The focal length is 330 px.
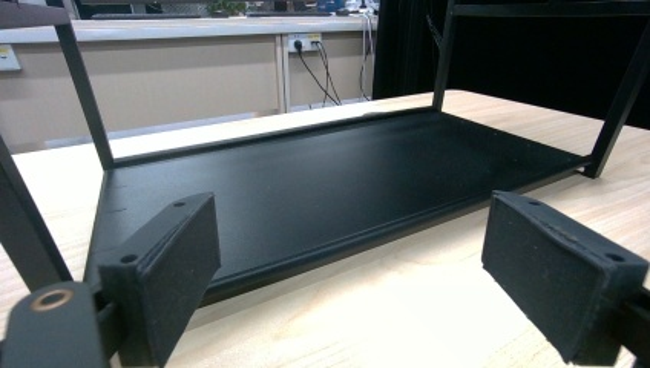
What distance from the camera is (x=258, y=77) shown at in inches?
54.66

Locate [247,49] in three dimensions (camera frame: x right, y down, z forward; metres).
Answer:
(-0.299, -0.532, 1.321)

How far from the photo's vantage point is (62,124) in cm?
114.6

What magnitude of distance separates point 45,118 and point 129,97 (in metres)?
0.271

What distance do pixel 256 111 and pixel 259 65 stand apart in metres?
0.192

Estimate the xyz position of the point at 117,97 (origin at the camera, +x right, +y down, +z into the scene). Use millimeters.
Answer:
(-738, -309, 1185)

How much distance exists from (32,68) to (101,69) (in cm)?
18.7

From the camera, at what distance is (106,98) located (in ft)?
3.847

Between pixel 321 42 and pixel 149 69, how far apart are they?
701mm

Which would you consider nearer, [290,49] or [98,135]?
[98,135]

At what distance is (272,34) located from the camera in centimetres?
133.7

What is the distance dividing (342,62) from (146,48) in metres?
0.815

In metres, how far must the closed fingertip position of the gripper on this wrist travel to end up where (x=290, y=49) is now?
1.414

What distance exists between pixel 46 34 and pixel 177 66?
0.380 meters

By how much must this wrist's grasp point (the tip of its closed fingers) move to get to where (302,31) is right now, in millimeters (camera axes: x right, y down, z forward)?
(-94, -639, 1267)

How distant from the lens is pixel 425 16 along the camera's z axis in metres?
1.307

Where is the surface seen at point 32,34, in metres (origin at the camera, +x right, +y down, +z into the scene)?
(-0.898, -0.462, 1.024)

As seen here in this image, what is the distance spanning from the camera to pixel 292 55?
1416 mm

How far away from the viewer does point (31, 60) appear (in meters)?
1.048

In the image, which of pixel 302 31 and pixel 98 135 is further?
pixel 302 31

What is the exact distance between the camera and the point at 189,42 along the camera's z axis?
1.218m

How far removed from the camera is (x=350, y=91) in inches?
63.97

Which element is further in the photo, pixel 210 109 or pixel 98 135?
pixel 210 109
